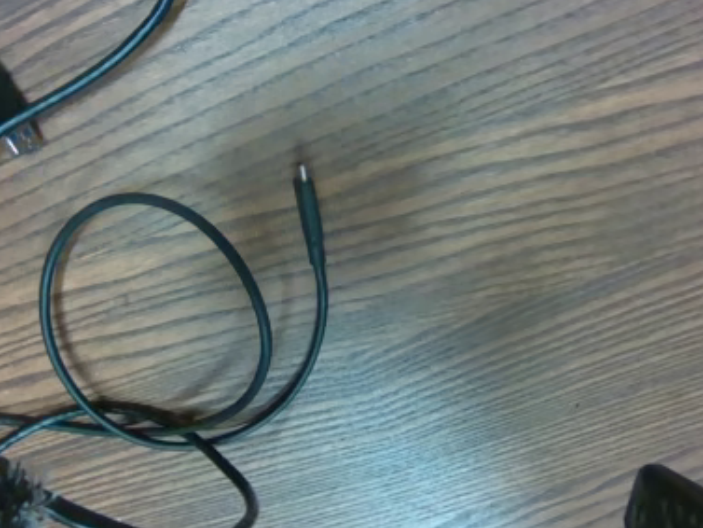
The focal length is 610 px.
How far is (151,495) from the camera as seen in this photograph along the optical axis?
10.53 inches

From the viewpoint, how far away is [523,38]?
8.86 inches

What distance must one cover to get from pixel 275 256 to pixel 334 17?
0.093m

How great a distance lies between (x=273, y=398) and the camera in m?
0.258

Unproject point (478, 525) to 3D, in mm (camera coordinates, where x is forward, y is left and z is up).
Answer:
(276, -58, -119)

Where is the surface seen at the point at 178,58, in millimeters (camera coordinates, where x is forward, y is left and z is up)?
(223, 64, 76)

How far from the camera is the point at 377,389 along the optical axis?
0.846ft

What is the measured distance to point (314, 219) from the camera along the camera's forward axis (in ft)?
0.772

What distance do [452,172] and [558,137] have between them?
0.042 meters

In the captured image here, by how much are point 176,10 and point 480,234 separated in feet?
0.466

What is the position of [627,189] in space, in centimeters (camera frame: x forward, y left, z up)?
(24.0, -10.8, 2.9)

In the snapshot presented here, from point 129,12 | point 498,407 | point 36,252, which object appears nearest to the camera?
point 129,12

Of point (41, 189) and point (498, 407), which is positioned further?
point (498, 407)

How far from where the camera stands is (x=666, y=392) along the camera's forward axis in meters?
0.262

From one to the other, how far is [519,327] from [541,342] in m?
0.012

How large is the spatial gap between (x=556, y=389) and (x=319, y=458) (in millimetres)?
107

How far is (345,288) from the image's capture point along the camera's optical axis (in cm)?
24.6

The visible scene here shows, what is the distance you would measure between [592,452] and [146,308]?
0.202 metres

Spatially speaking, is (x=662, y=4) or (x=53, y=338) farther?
(x=53, y=338)

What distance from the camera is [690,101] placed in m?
0.232

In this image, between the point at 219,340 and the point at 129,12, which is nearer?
the point at 129,12

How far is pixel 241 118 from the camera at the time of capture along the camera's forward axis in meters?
0.229

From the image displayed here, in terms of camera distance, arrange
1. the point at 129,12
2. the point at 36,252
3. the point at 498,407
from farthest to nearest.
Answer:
1. the point at 498,407
2. the point at 36,252
3. the point at 129,12
